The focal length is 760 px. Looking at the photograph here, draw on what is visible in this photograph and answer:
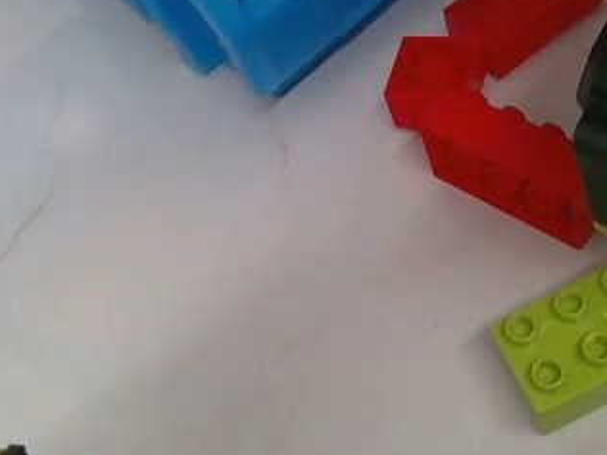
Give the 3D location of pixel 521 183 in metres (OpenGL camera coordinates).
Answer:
(0.071, 0.014, -0.238)

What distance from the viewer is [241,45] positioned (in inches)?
11.07

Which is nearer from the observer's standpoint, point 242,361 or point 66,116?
point 242,361

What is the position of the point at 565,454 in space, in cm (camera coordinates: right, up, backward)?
(7.6, -6.6, -21.3)

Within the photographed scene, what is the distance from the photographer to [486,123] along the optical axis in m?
0.248

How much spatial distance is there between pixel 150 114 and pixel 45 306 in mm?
99

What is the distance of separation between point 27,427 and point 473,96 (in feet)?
0.644

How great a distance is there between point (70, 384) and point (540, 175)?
183 mm

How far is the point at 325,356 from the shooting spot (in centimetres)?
25.7

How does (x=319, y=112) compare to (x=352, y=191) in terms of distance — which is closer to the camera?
(x=352, y=191)

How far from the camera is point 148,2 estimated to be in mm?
315

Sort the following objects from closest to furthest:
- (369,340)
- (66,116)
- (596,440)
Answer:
(596,440), (369,340), (66,116)

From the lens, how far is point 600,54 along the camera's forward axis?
0.502ft

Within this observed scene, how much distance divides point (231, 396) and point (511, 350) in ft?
0.321

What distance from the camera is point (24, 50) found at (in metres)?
0.416

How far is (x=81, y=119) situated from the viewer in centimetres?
36.8

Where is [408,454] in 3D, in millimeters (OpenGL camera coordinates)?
(32, -69, -229)

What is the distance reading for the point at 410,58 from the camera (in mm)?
288

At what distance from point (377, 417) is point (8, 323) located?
158mm

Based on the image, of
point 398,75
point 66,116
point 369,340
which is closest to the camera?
point 369,340

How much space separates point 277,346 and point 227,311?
26 millimetres

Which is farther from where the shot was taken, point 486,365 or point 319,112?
point 319,112

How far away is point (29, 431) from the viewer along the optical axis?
281 millimetres
